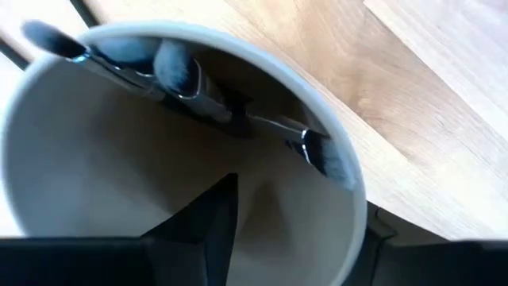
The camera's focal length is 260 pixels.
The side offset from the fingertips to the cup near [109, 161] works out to 7 cm left.
